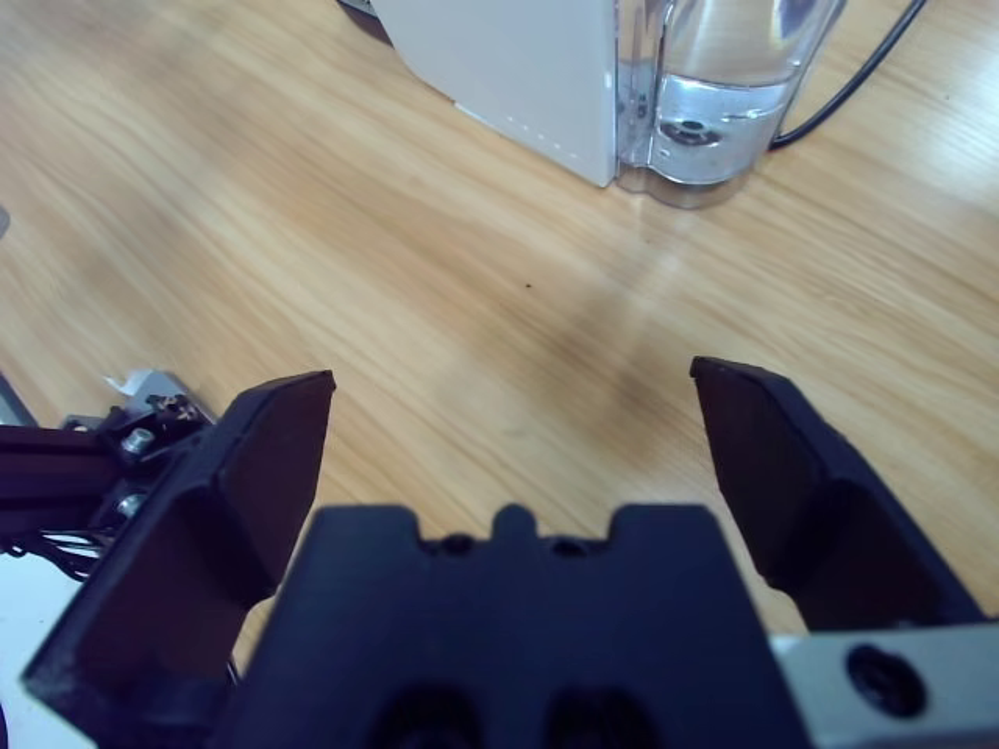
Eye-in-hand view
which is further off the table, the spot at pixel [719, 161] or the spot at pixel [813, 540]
the spot at pixel [813, 540]

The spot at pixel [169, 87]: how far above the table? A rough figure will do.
0 cm

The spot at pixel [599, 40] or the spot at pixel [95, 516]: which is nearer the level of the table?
the spot at pixel [95, 516]

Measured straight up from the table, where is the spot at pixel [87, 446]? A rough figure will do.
6 cm

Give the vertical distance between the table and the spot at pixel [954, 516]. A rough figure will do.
0 cm

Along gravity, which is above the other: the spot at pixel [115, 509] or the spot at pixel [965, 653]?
the spot at pixel [965, 653]

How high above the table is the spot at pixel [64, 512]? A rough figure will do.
7 cm

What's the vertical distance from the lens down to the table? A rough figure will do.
27 cm

